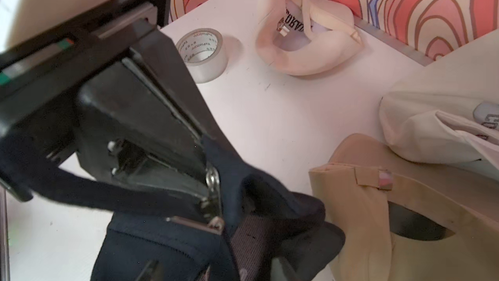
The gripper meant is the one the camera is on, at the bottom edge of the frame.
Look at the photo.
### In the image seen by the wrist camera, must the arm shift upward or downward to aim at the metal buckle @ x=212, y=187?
up

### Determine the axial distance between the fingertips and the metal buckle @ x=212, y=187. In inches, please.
0.5

